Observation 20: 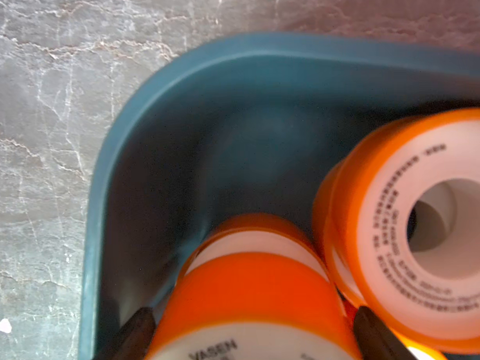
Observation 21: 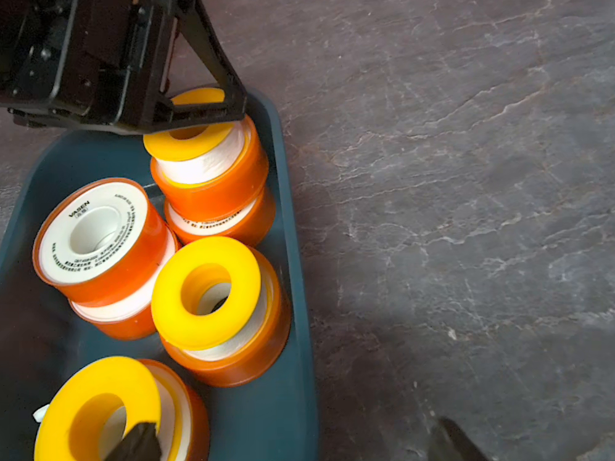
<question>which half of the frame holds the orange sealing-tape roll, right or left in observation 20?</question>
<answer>right</answer>
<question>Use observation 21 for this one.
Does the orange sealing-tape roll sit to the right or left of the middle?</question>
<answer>left</answer>
